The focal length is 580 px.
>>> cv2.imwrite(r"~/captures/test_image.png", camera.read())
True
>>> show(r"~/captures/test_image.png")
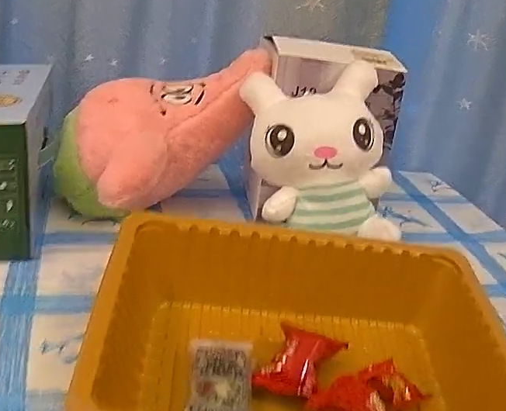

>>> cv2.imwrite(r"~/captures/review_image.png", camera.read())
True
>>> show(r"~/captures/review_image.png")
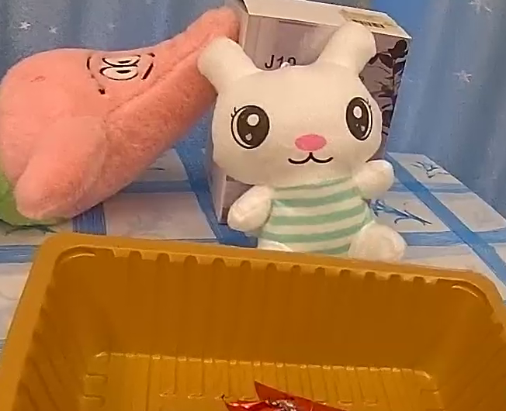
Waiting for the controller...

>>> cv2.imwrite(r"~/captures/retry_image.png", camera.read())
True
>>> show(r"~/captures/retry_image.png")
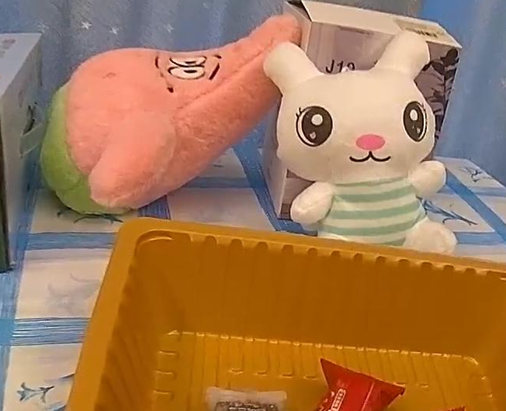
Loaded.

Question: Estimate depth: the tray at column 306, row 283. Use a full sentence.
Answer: The distance from the camera to the tray at column 306, row 283 is 35.3 centimetres.

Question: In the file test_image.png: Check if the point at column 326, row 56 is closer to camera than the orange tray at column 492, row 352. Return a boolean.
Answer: False

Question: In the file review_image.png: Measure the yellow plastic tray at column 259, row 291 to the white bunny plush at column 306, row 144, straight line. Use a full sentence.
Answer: Between the yellow plastic tray at column 259, row 291 and the white bunny plush at column 306, row 144, the distance is 11.2 centimetres.

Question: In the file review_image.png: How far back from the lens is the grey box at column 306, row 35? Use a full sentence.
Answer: The grey box at column 306, row 35 appears at a camera distance of 43.2 centimetres.

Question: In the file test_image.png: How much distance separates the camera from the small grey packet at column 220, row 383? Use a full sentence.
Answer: The estimated depth of the small grey packet at column 220, row 383 from the camera is 34.9 centimetres.

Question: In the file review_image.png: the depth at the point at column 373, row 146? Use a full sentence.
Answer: From the lens, the point at column 373, row 146 is about 41.0 centimetres away.

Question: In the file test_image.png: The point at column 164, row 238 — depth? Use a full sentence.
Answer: The point at column 164, row 238 has a depth from the camera of 43.6 centimetres.

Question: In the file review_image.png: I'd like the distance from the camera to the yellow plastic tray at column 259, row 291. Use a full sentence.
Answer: The yellow plastic tray at column 259, row 291 lies at roughly 32.7 centimetres from the camera.

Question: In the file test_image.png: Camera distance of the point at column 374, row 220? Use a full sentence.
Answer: The range from the camera to the point at column 374, row 220 is 52.2 centimetres.

